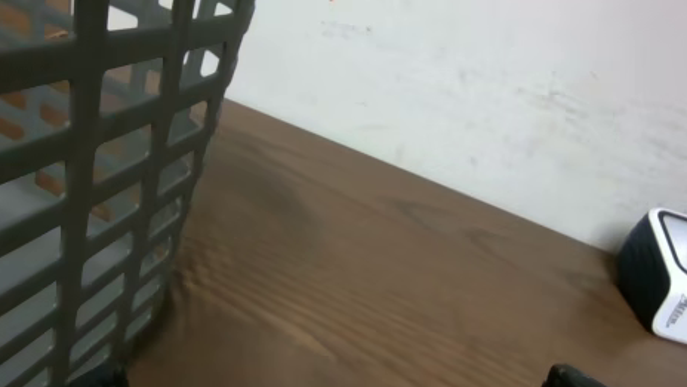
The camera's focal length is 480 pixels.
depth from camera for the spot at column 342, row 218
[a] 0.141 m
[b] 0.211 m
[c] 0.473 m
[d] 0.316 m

c

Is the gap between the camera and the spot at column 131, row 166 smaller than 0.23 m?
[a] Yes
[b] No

a

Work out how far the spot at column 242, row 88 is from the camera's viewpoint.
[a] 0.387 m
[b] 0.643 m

b

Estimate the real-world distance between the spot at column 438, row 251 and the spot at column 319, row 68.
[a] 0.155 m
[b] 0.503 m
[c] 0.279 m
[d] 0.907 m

c

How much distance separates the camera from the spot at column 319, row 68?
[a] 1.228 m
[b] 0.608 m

b

